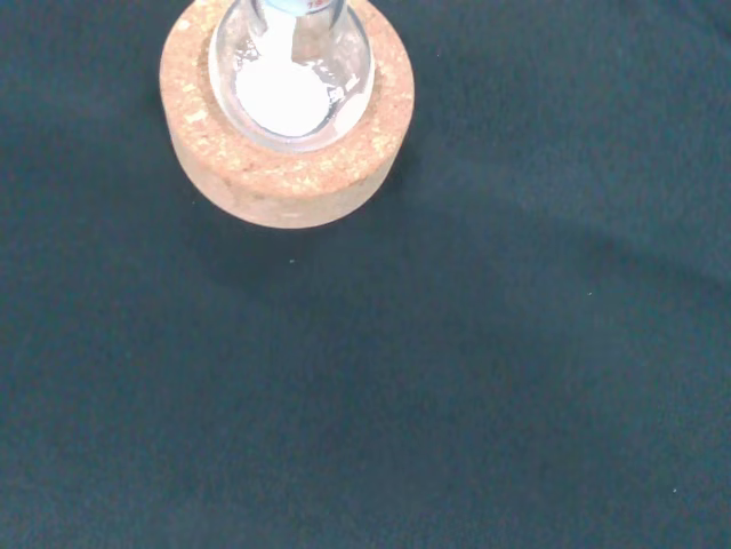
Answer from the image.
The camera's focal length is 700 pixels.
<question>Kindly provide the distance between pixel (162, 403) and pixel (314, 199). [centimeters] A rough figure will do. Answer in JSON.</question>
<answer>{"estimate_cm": 8}</answer>
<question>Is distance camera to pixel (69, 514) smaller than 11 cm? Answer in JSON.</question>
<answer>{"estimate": false}</answer>
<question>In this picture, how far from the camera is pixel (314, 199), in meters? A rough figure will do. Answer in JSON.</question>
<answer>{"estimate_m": 0.21}</answer>
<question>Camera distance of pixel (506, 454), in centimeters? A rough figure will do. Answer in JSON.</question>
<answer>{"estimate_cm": 22}</answer>
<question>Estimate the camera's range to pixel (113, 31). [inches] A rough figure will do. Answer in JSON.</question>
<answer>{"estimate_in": 9}</answer>
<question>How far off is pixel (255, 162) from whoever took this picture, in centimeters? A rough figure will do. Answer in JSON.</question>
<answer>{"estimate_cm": 20}</answer>
